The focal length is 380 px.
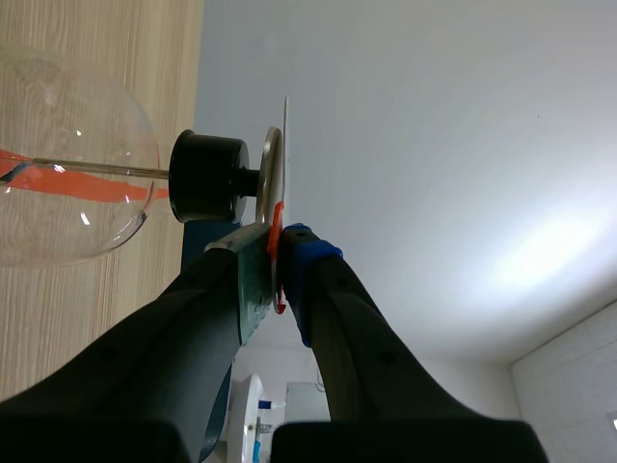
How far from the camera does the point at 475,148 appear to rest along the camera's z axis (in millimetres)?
1245

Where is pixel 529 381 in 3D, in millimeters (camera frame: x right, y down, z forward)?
(1488, 1053, 2573)

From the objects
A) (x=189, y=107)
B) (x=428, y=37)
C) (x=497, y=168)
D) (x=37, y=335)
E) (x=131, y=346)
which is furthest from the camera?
(x=497, y=168)

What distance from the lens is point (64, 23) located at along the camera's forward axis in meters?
0.24

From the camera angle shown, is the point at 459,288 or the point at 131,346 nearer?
the point at 131,346

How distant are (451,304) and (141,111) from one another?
2075 mm

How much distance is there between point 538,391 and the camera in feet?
8.13

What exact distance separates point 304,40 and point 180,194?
95.0cm

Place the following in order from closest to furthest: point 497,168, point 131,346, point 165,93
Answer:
point 131,346, point 165,93, point 497,168

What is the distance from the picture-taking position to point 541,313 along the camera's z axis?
2158mm

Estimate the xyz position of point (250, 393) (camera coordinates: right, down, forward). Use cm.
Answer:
(-39.1, 100.2, 229.4)

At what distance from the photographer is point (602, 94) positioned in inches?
42.53

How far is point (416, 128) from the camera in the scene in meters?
1.19

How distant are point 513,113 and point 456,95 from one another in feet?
0.66

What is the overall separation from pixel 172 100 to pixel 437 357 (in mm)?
2773

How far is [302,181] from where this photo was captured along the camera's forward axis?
1391 millimetres

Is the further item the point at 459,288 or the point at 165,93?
the point at 459,288

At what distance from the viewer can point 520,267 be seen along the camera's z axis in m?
1.80

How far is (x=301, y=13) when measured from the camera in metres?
0.92

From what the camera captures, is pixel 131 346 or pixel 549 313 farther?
pixel 549 313

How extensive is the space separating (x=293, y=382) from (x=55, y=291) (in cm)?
266.0

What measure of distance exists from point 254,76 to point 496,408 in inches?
107.39

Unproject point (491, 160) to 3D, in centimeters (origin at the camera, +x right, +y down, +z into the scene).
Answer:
(60.6, -23.4, 128.5)
